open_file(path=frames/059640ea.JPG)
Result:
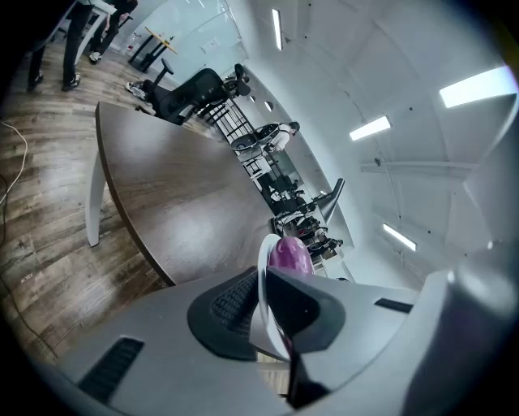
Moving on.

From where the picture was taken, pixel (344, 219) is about 4077 millimeters away.
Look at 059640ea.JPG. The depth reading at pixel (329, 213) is 621 millimeters.
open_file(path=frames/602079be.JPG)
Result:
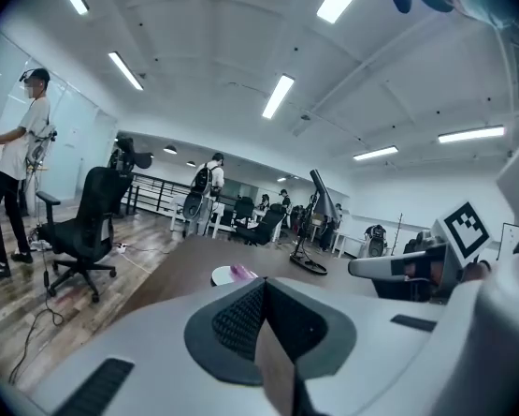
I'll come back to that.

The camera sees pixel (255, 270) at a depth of 541 millimeters.
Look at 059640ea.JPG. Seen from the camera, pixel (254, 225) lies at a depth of 511 millimeters.
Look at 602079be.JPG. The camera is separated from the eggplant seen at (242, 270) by 443 millimeters.
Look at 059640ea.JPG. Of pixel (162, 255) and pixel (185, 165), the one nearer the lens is pixel (162, 255).
